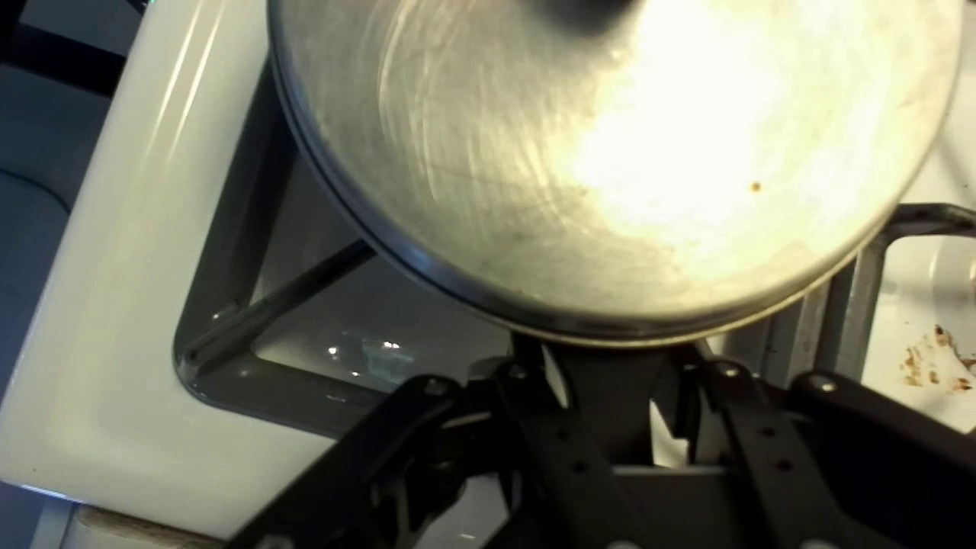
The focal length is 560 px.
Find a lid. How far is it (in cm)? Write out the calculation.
Pixel: (618, 162)
Opposite edges: (322, 172), (913, 172)
Apparent span = 913 - 322 = 591 px
True span ~ 12.5 cm
Depth = focal length * true span / apparent span = 560 * 12.5 / 591 = 11.8 cm
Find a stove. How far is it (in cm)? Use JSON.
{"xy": [229, 330], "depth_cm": 17.7}
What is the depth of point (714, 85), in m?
0.116
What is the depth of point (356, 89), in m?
0.115
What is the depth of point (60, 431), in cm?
19.3
